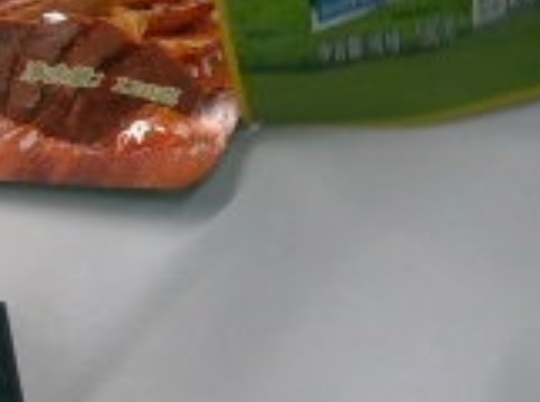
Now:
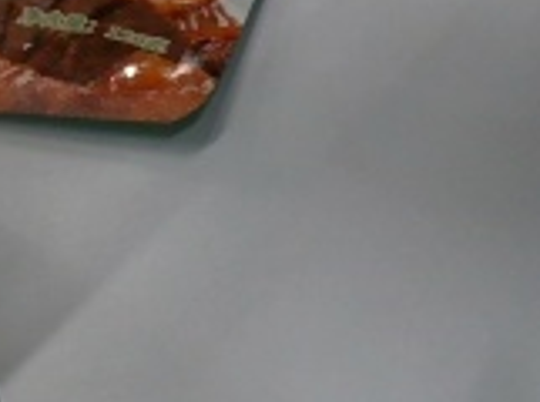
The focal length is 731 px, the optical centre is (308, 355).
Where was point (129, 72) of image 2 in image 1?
[137, 129]
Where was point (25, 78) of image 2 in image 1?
[29, 140]
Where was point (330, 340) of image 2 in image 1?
out of view
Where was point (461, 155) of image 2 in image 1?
[497, 210]
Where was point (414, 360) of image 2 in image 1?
out of view
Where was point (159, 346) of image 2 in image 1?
out of view
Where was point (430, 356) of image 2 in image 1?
out of view
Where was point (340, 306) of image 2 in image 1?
[362, 396]
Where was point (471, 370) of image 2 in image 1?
out of view
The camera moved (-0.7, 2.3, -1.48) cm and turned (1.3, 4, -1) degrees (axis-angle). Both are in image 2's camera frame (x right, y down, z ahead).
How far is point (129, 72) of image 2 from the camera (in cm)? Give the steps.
Same point in image 1: (137, 129)
Lens distortion: small
Corrected for the turn = (137, 129) rotated by (-1.3, -4, 1) degrees = (87, 140)
Shift in y = 140 - 72 = 68 px
Pixels from centre = 140 - 355 = -215 px
Depth = (focal length * move down - pixels from centre * move ahead) / shift = (731 * 2.3 - (-215) * (-1.48)) / 68 = (1681.3 - 318.2) / 68 = 1363.1 / 68 = 20.0 cm
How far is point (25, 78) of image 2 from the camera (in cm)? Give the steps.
Same point in image 1: (29, 140)
Lens distortion: small
Corrected for the turn = (29, 140) rotated by (-1.3, -4, 1) degrees = (-25, 146)
Shift in y = 146 - 78 = 68 px
Pixels from centre = 146 - 355 = -209 px
Depth = (focal length * move down - pixels from centre * move ahead) / shift = (731 * 2.3 - (-209) * (-1.48)) / 68 = (1681.3 - 309.32) / 68 = 1371.98 / 68 = 20.2 cm
